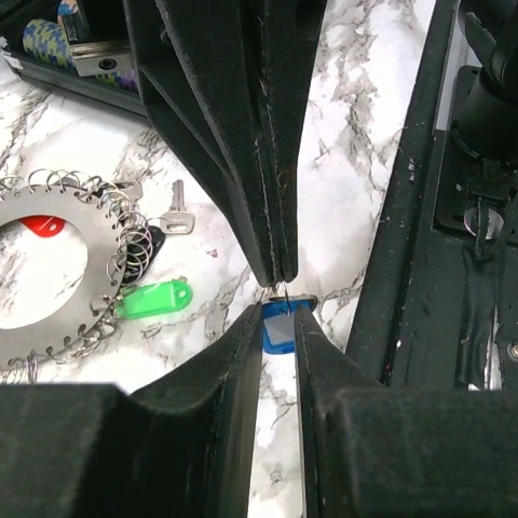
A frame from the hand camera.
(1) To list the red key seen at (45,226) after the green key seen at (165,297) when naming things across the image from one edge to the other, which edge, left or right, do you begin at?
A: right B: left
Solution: A
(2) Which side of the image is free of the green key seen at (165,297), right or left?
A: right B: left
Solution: A
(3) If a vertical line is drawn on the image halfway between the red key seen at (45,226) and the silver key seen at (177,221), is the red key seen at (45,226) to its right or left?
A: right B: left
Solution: B
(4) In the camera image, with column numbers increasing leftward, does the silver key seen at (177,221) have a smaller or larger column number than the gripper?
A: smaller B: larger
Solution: B
